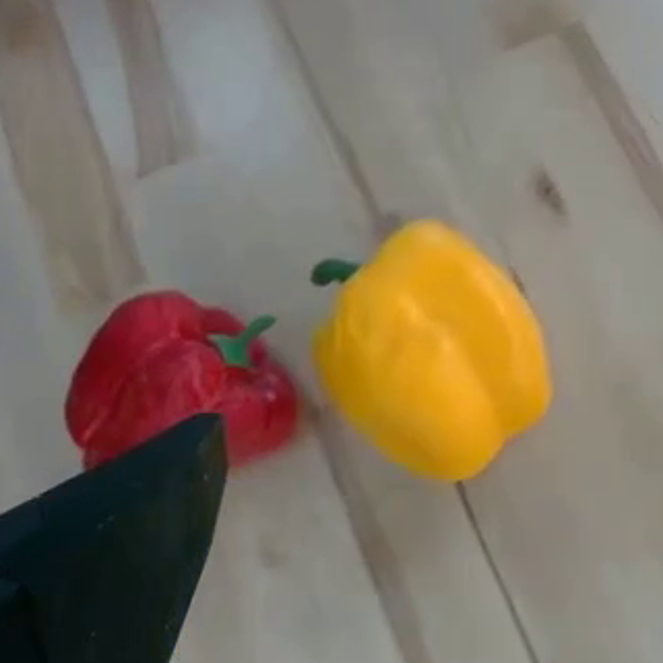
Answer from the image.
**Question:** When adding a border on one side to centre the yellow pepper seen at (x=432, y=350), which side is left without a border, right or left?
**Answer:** Left

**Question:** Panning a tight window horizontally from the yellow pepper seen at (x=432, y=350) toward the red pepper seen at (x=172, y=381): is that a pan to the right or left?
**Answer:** Left

